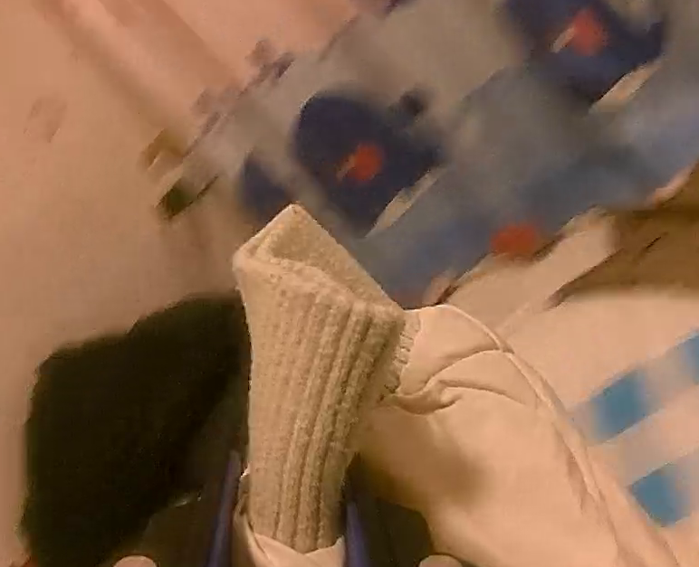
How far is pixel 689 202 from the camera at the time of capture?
579mm

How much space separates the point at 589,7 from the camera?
0.63 meters

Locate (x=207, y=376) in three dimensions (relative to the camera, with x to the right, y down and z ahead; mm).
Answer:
(-215, 142, 829)

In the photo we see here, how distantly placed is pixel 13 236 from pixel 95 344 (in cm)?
35.3

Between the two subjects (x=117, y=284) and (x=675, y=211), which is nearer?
(x=675, y=211)

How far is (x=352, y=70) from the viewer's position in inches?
31.43

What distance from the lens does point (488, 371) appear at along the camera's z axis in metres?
0.16

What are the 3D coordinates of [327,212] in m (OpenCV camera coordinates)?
(-0.034, -0.112, 0.883)

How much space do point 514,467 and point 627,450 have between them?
392 mm

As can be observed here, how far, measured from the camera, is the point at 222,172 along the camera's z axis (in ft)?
2.83

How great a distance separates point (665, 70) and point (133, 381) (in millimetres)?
948

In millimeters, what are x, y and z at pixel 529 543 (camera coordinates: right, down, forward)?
(44, 60, 118)

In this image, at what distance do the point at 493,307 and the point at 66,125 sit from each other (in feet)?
3.21

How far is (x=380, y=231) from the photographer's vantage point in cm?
89.2

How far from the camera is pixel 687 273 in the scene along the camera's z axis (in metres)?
0.52

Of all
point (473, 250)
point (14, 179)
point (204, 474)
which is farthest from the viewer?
point (14, 179)

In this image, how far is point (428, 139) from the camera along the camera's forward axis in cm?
82.6

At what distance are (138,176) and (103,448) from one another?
593mm

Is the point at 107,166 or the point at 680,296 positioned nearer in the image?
the point at 680,296

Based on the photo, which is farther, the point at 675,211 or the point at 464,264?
the point at 464,264

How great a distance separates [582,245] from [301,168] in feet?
1.42

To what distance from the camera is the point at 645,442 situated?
43.9 cm

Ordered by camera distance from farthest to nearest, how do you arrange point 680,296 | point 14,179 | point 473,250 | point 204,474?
point 14,179 → point 473,250 → point 204,474 → point 680,296
